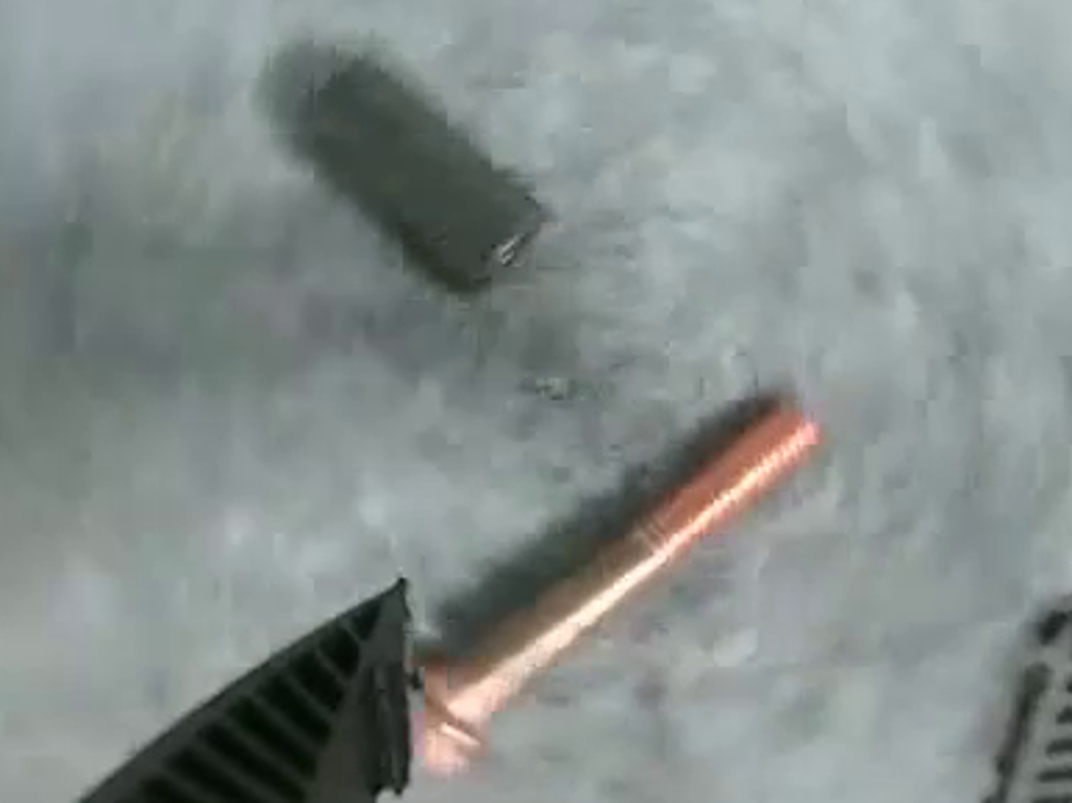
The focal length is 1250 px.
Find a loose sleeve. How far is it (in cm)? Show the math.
Position in the image: (406, 168)
Edge pixels: (278, 52), (514, 263)
Apparent size = sqrt((514 - 278)**2 + (263 - 52)**2) = 317 px
True size ~ 4.7 cm
Distance = focal length * true size / apparent size = 1250 * 4.7 / 317 = 18.5 cm
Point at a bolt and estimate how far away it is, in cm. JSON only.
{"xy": [615, 559], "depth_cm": 17.9}
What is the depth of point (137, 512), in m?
0.186
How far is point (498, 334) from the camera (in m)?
0.183
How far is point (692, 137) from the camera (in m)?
0.181
